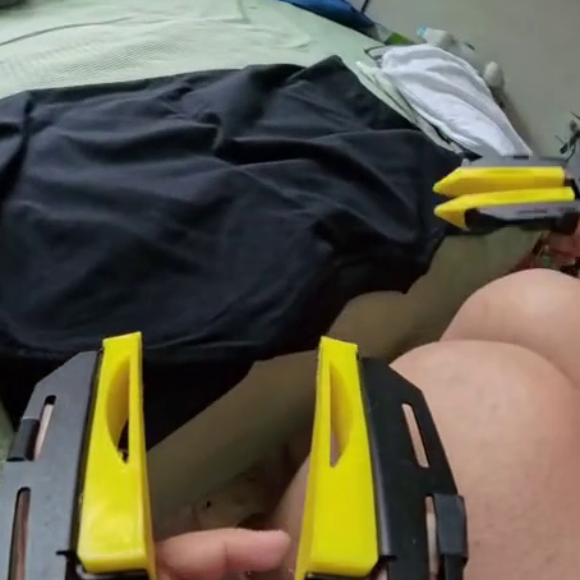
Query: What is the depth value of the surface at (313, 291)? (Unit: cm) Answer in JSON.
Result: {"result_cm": 27.4}
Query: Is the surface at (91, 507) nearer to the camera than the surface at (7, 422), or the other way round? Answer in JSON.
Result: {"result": "surface at (91, 507)"}
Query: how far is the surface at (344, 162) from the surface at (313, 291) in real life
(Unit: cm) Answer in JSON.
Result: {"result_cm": 17.1}
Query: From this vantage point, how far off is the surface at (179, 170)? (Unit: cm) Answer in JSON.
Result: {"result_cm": 32.1}
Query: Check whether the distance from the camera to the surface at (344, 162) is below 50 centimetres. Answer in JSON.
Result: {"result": true}
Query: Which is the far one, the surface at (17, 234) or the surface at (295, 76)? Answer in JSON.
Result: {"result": "surface at (295, 76)"}
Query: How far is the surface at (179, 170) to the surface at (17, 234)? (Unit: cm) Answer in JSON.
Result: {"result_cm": 15.9}
